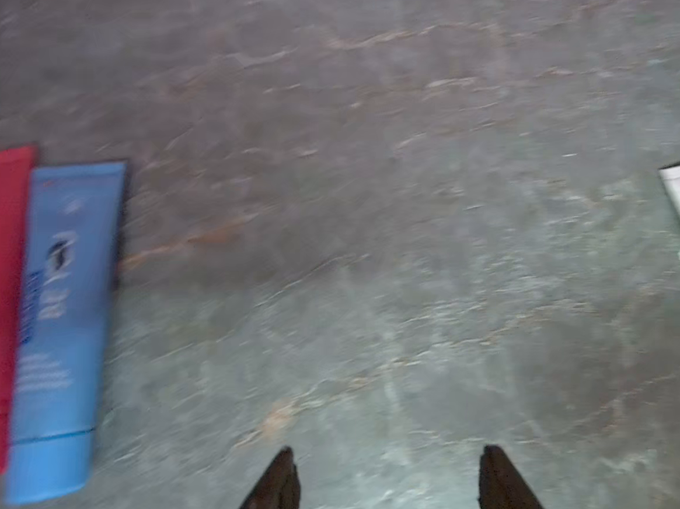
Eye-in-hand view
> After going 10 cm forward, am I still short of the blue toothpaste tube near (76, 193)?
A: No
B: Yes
B
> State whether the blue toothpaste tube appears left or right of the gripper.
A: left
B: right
A
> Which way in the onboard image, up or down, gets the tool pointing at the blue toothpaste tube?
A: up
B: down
A
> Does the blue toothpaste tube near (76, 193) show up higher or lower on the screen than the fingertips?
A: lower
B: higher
B
